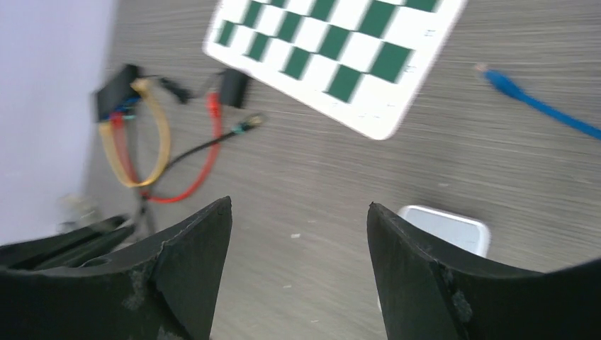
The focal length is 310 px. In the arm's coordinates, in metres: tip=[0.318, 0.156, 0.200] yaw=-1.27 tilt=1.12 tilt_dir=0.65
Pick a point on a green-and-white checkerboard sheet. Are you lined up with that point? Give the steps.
Green-and-white checkerboard sheet: pixel (343, 52)
Where the gripper would land if lowered vertically: (406, 209)
Error right in the picture ≈ -0.060 m
Error up in the picture ≈ 0.175 m
Picture right, in the arm's axes = (cos(yaw), sin(yaw)) = (cos(-1.27), sin(-1.27)) = (0.296, -0.955)
Picture up, in the arm's axes = (-sin(yaw), cos(yaw)) = (0.955, 0.296)
Move = error right · picture right + error up · picture up = -0.060 · (0.296, -0.955) + 0.175 · (0.955, 0.296) = (0.149, 0.109) m
Goal = tip + move = (0.318, 0.156) + (0.149, 0.109) = (0.467, 0.265) m
Distance to move = √(0.149² + 0.109²) = 0.185 m
Lined up (within 0.02 m)? 0.185 ≥ 0.02, so no
